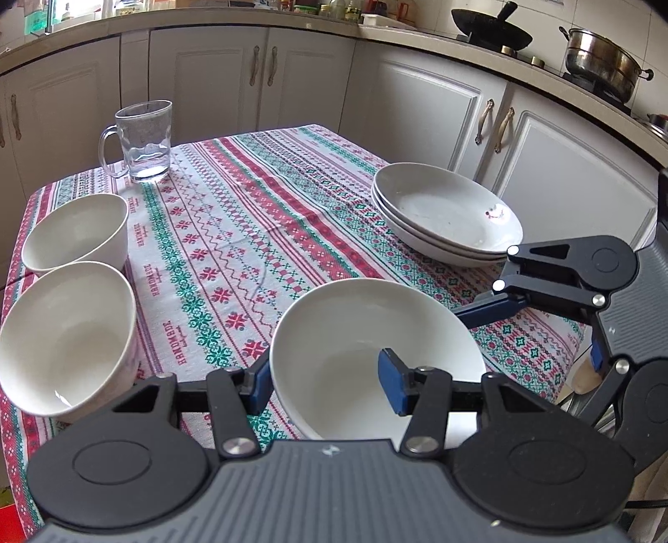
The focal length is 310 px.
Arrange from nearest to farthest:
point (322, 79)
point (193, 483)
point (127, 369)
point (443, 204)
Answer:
point (193, 483), point (127, 369), point (443, 204), point (322, 79)

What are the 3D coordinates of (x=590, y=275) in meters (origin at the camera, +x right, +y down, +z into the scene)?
(0.138, -0.004, 0.124)

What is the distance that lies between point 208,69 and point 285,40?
0.28 m

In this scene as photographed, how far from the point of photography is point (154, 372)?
17.8 cm

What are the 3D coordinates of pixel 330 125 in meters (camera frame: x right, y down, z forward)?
(-0.005, -0.643, 1.154)

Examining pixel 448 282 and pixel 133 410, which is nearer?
pixel 133 410

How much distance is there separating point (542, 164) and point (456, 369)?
771 mm

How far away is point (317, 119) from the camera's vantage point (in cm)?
109.4

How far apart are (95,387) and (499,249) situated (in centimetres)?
39.0

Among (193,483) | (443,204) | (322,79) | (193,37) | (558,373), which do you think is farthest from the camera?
(322,79)

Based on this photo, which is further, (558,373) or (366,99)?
(366,99)

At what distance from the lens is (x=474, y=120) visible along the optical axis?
736mm

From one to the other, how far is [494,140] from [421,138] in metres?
0.26

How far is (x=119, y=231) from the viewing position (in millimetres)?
196

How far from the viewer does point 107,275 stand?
16.4 cm

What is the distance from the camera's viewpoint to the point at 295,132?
0.53m

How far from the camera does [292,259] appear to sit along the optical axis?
0.28m

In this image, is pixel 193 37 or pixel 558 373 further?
pixel 193 37

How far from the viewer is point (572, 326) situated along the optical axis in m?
0.27

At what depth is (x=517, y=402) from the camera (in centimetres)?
7.7

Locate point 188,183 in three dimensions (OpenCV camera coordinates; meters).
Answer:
(-0.183, -0.129, 0.355)

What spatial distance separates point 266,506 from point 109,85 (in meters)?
0.99

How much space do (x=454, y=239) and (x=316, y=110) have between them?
98.3cm
